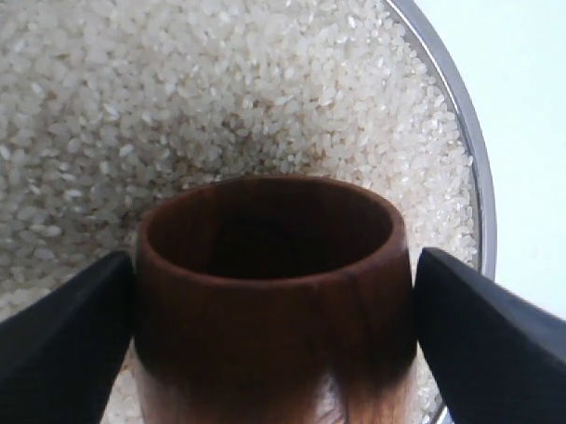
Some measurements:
For a vector drawn from the rice to the cup in image coordinates, does its horizontal component point right or left? right
Scanning sideways across the image, starting from which edge, right or left, would the rice turn up sooner? left
A laser rangefinder at the camera fires one pulse that strikes both the rice and the cup. Does the reflection off the rice come back earlier? no
